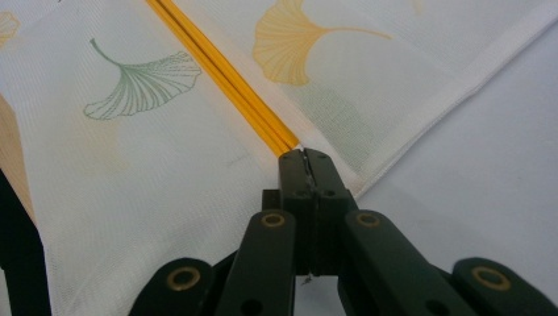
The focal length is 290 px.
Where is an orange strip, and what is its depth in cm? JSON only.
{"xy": [275, 134], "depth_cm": 10.9}
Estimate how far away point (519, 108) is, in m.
0.111
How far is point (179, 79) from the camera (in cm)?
13.2
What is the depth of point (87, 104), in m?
0.137
